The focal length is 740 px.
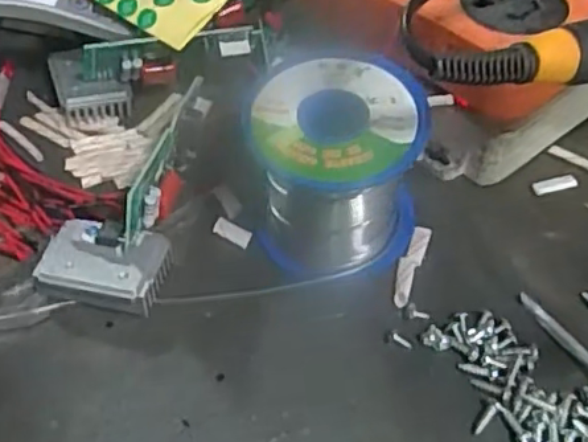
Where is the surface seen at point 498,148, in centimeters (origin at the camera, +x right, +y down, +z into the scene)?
(8.5, -3.0, 30.8)

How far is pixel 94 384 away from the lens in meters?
0.265

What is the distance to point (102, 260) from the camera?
0.926 ft

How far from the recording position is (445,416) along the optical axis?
0.845 feet

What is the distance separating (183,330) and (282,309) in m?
0.039

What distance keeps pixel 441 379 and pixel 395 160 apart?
0.266 ft

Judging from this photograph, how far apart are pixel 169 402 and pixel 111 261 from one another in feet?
0.196

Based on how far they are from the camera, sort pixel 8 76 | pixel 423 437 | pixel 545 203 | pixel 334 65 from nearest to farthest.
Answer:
pixel 423 437 < pixel 334 65 < pixel 545 203 < pixel 8 76

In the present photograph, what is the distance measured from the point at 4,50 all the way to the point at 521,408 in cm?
31.2

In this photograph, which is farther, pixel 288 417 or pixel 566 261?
pixel 566 261

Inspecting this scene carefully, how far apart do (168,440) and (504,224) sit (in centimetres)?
16.3

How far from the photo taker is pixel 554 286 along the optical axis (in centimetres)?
29.4

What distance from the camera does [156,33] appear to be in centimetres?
32.4

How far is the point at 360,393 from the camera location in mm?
263

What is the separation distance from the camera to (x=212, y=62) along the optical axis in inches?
13.73

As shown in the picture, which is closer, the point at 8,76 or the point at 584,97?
the point at 584,97

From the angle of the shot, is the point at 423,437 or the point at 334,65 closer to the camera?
the point at 423,437

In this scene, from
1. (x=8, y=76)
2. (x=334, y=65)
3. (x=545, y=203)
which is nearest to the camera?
(x=334, y=65)

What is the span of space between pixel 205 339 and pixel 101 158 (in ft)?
0.356

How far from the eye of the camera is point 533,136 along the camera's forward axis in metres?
0.318

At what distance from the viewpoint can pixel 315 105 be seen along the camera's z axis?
26.8cm

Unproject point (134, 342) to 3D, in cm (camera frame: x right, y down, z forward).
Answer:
(-6.0, 4.5, 27.6)

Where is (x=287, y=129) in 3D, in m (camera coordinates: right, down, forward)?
(-0.002, -0.032, 0.261)
